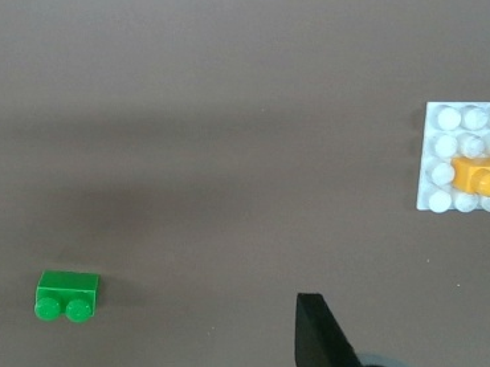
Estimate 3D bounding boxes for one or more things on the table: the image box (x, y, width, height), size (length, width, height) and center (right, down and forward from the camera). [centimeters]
1. green toy brick: [34, 270, 65, 52]; [6.3, 3.1, 5.1]; [-19.3, 12.1, 56.1] cm

